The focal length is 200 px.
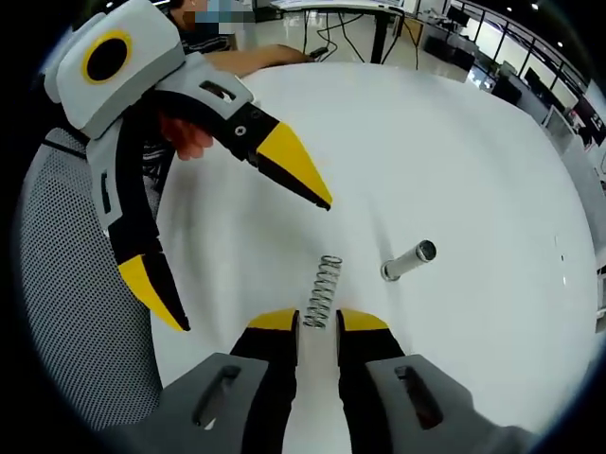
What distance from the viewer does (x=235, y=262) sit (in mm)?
148

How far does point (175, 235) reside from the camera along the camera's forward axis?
159 mm

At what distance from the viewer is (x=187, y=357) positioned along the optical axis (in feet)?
0.369

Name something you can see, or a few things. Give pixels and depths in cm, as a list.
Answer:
- spring (325,284): 13.8 cm
- pin (407,260): 10.2 cm

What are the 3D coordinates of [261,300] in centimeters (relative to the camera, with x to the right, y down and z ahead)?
(-3.5, 5.6, 13.5)

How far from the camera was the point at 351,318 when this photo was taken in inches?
3.59

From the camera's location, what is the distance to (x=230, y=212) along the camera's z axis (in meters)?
0.167

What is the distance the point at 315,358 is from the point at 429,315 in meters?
0.092

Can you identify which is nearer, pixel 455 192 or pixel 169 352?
pixel 169 352

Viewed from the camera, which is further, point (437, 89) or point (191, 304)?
point (437, 89)

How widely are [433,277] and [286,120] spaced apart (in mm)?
227

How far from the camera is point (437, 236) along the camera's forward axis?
0.497ft

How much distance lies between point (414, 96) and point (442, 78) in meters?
0.215

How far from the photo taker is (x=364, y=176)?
0.180 m

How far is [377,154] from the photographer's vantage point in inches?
7.55

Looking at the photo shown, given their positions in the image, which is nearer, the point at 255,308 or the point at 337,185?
the point at 255,308

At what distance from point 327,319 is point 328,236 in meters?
0.062

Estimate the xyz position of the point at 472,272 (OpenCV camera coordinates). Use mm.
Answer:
(149, 45, 135)
